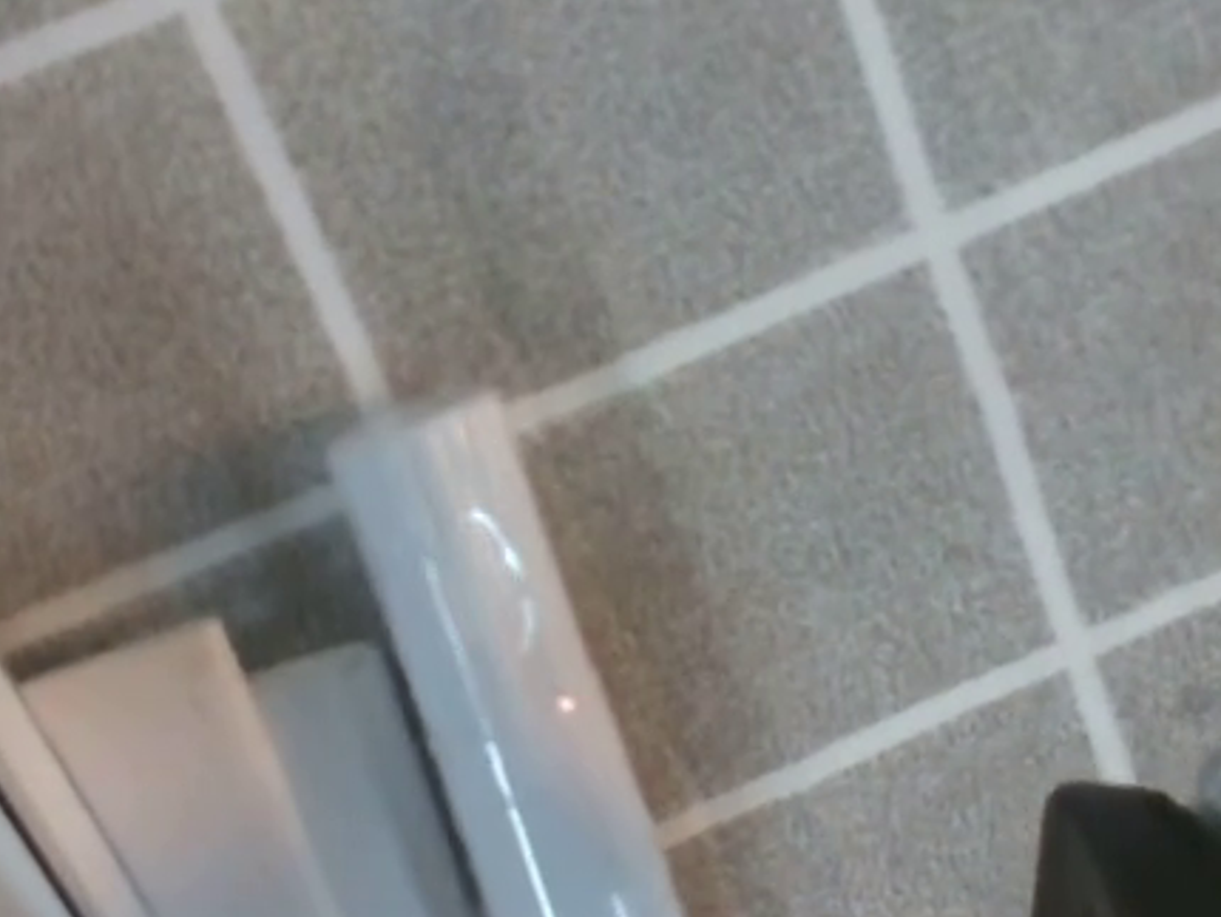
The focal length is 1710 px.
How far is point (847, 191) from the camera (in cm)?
14.0
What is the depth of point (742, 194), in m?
0.139
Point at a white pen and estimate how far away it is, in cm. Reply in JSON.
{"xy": [540, 824], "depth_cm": 14.0}
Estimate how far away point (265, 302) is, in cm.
13.5
